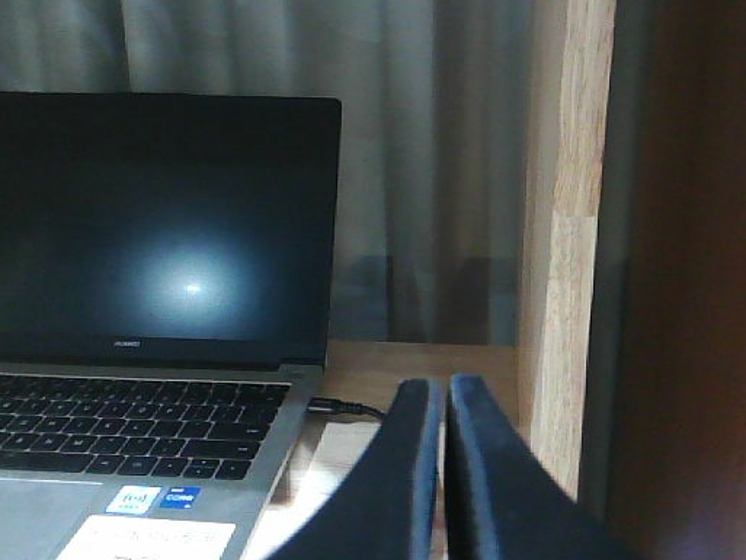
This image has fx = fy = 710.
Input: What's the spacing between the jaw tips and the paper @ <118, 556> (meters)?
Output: Straight-line range from the fingertips to the paper @ <118, 556>: 0.311 m.
